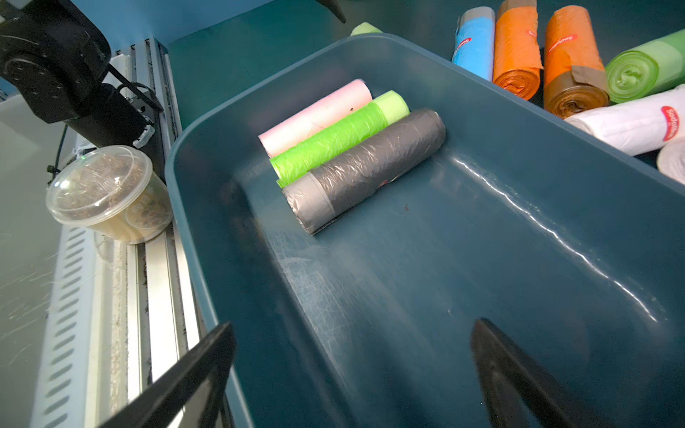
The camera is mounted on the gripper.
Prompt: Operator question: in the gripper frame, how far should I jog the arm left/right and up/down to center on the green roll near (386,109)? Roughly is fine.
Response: Right 4 cm and up 6 cm

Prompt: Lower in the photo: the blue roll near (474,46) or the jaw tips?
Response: The jaw tips

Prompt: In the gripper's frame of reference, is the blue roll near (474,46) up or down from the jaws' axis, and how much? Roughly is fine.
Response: Up 12 cm

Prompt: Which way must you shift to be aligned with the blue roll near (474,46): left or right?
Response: Right

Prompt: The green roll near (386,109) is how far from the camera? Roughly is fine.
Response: About 25 cm

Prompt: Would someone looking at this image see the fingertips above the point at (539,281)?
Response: No

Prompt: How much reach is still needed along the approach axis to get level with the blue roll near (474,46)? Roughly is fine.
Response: About 27 cm

